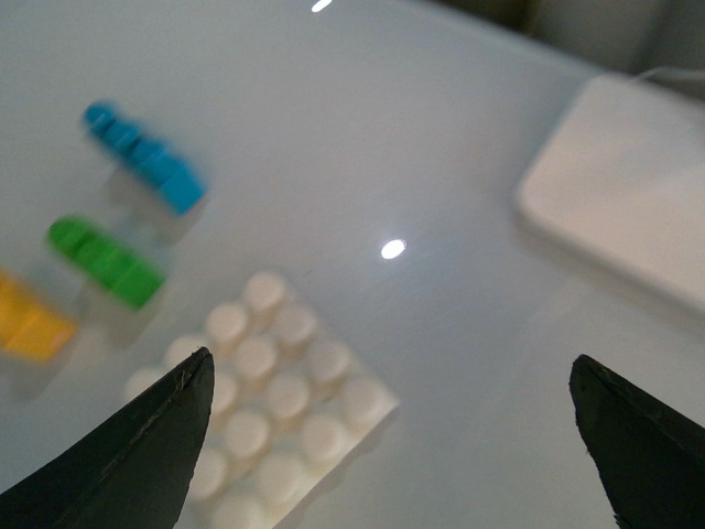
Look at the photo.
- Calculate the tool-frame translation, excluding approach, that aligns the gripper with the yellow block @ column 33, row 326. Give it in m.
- Left: 0.222 m and down: 0.109 m.
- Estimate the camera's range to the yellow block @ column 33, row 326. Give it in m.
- Around 0.291 m.
